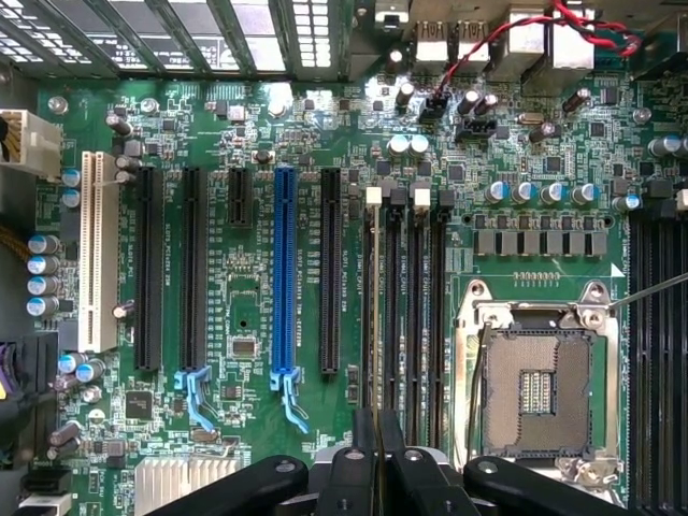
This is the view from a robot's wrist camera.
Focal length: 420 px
Along the camera's viewing axis, the spot at (206, 366) is 19 centimeters out.
Looking through the camera, the open processor socket at (534, 391) is about 19 centimeters away.
The distance from the spot at (686, 197) to the open processor socket at (534, 391) is 11 centimeters.
